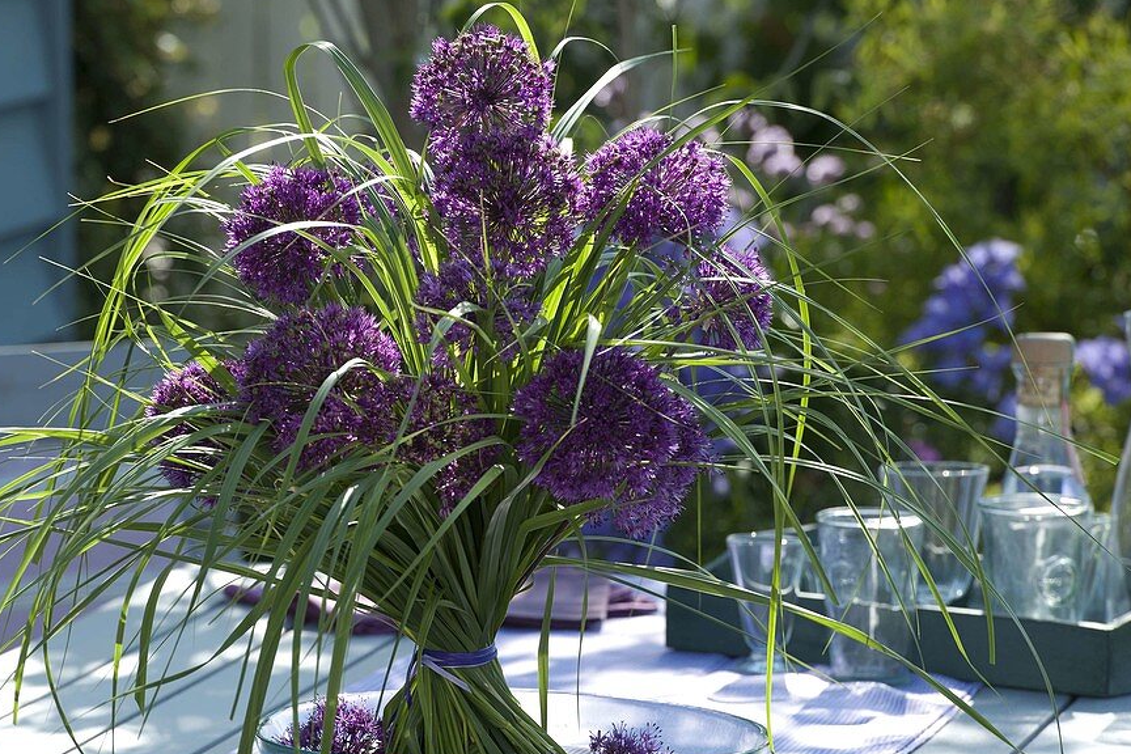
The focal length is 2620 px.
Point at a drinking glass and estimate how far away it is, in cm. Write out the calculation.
Position in the image: (871, 587)
Edge pixels: (869, 508), (872, 680)
Apparent span = sqrt((872 - 869)^2 + (680 - 508)^2) = 172 px
Actual span ≈ 11.7 cm
Depth = focal length * actual span / apparent span = 2620 * 11.7 / 172 = 178.2 cm
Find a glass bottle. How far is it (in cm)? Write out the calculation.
Position in the image: (1045, 420)
Edge pixels: (1042, 333), (1049, 495)
Apparent span = sqrt((1049 - 1042)^2 + (495 - 333)^2) = 162 px
Actual span ≈ 12.0 cm
Depth = focal length * actual span / apparent span = 2620 * 12.0 / 162 = 194.1 cm
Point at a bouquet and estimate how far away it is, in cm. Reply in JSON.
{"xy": [428, 381], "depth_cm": 141.1}
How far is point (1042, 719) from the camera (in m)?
1.737
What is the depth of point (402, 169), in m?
1.454
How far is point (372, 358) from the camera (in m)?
1.391
